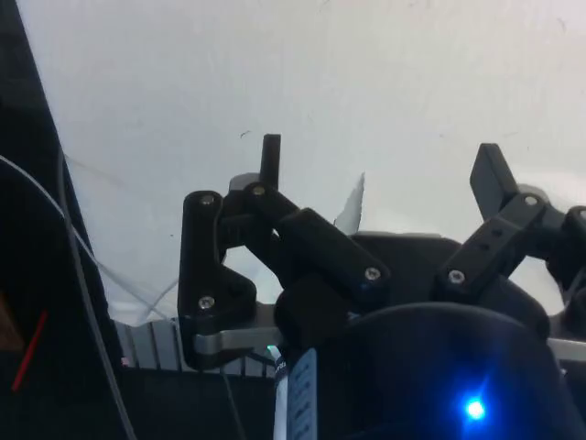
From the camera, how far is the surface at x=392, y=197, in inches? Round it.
28
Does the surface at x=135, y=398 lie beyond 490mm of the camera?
yes
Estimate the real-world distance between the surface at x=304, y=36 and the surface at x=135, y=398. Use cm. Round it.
81
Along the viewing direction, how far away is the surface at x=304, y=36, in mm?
559
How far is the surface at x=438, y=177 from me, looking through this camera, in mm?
682
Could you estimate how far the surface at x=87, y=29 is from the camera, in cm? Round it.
57
